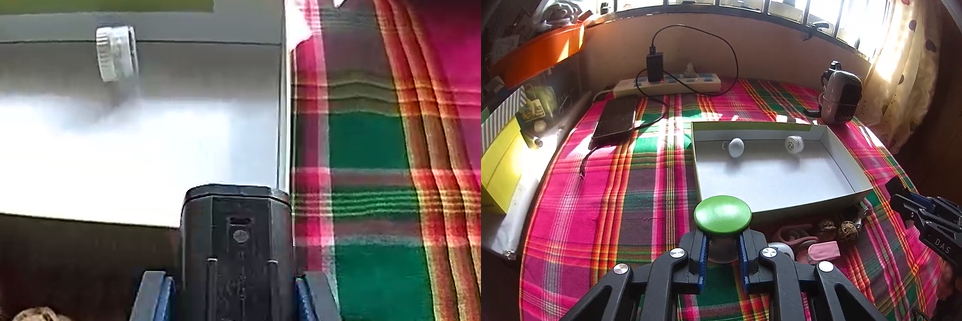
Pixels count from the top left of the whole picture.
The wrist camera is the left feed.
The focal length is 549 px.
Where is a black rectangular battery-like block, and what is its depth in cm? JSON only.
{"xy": [236, 312], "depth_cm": 10.7}
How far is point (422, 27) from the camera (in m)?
0.309
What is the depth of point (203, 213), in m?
0.121
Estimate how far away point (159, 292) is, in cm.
11.1
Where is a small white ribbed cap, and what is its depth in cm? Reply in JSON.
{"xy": [114, 52], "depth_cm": 25.5}
